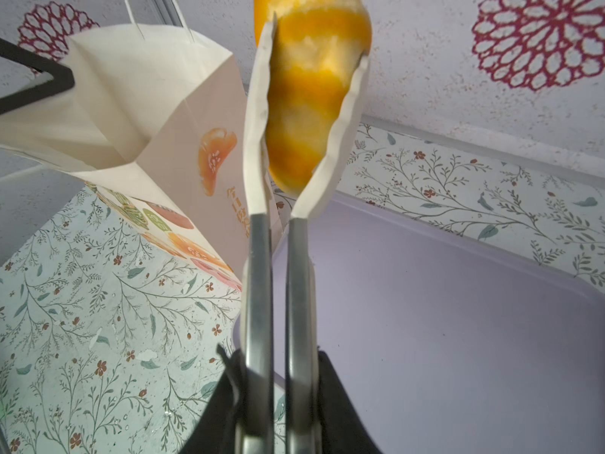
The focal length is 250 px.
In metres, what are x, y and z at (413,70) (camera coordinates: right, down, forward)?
(0.185, -0.250, 0.443)

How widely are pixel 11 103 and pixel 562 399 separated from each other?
57.7 cm

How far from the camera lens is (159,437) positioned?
0.303 meters

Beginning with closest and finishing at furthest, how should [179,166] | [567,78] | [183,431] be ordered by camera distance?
1. [179,166]
2. [183,431]
3. [567,78]

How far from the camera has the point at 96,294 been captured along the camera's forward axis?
405 mm

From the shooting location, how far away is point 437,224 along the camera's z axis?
1.287 feet

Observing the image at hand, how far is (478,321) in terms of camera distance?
1.064ft

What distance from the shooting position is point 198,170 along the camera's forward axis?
0.642 ft

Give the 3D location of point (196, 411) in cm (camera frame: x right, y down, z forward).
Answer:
(-13.4, 21.7, 31.2)

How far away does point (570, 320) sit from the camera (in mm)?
316

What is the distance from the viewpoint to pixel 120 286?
40.7 centimetres

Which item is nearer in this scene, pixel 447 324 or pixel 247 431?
pixel 247 431

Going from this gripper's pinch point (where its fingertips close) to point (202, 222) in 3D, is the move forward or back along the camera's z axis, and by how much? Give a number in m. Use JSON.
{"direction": "forward", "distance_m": 0.119}

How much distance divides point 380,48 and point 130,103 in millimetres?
401

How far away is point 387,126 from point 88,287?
61.7 cm

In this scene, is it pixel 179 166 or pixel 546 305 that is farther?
pixel 546 305

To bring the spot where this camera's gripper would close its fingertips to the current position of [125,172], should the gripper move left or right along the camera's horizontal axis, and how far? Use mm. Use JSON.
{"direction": "left", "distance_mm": 100}

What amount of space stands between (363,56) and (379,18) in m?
0.401

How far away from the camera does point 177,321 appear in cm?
36.9

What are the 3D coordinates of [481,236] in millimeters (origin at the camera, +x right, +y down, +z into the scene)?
(246, 12, 376)

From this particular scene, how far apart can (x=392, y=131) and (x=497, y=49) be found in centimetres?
17.0

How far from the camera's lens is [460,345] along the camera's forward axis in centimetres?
31.5

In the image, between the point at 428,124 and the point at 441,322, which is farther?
the point at 428,124

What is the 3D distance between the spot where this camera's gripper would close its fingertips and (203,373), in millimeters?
299

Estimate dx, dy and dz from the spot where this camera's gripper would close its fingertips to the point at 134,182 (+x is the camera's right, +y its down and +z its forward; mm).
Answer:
(-103, -76, 64)

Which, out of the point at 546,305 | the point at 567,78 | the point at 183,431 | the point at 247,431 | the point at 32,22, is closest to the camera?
the point at 247,431

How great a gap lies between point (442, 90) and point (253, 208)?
1.584 feet
